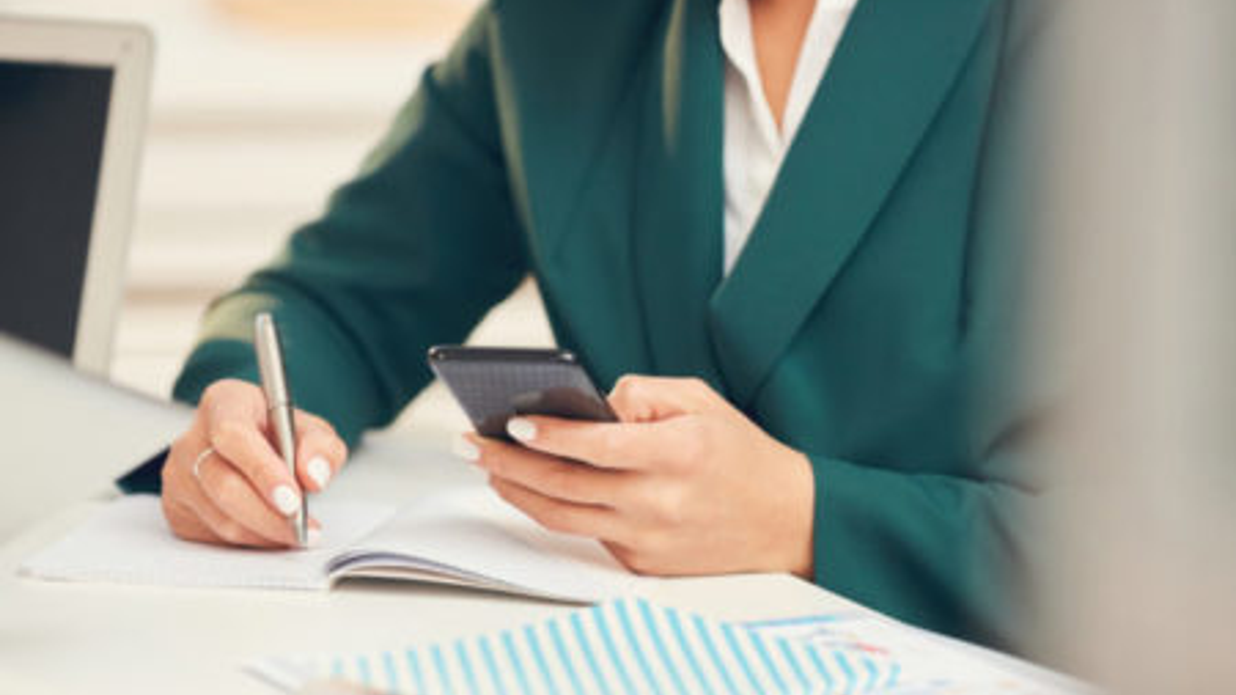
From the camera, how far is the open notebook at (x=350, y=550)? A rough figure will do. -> around 118 cm
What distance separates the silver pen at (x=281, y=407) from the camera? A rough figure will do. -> around 129 cm
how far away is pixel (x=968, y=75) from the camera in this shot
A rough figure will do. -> around 139 cm
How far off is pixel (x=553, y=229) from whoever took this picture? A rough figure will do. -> around 151 cm
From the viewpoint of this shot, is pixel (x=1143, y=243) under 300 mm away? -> no
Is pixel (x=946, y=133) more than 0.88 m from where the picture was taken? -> yes
